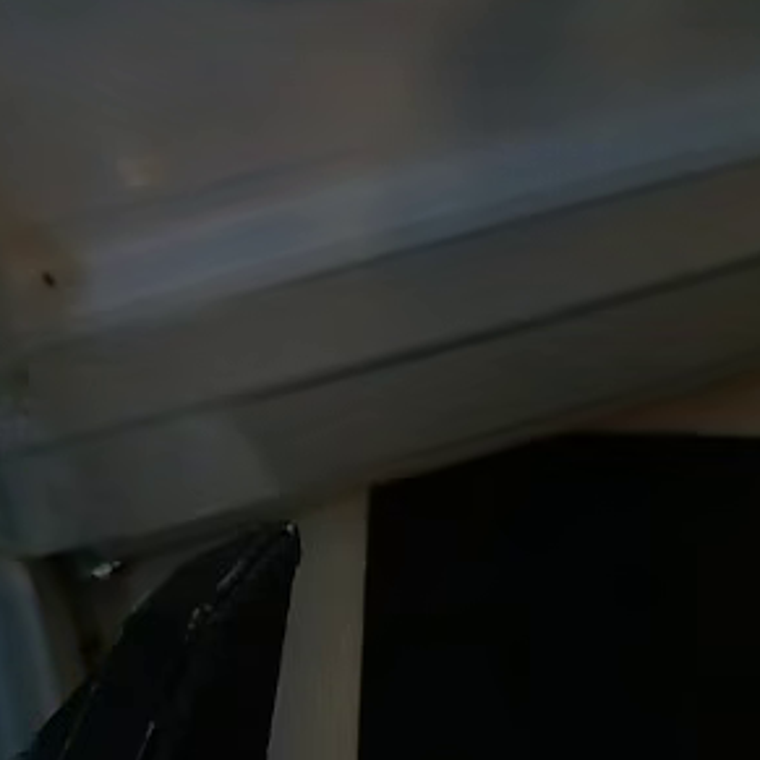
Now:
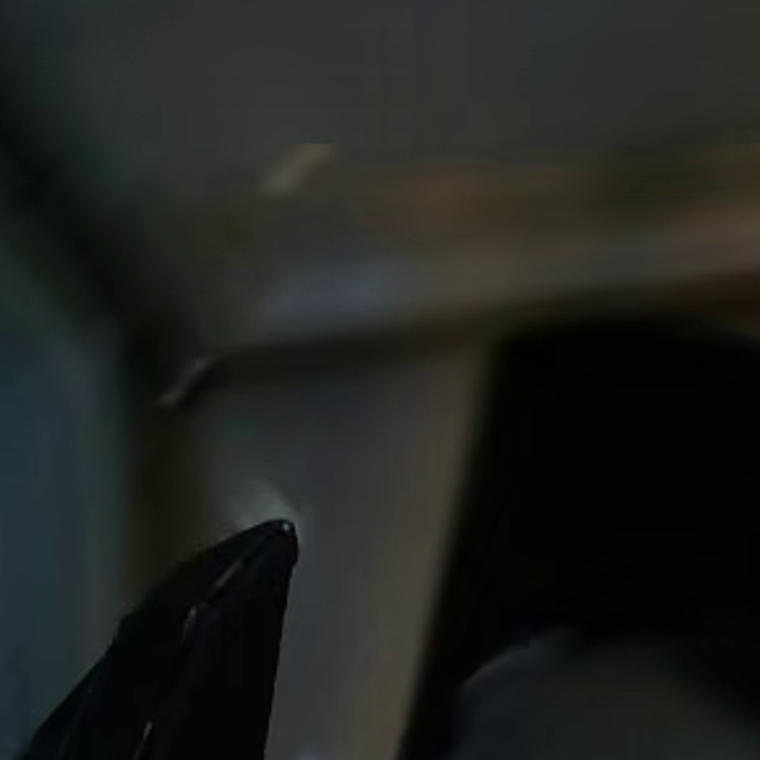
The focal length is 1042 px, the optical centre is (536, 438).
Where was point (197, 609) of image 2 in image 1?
on the gripper
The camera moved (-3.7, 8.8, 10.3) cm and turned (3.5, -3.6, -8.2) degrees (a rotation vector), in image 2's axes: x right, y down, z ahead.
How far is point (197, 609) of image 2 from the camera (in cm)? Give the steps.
Match in image 1: it moves with the camera, so can't triangulate
Depth ~ 8.5 cm
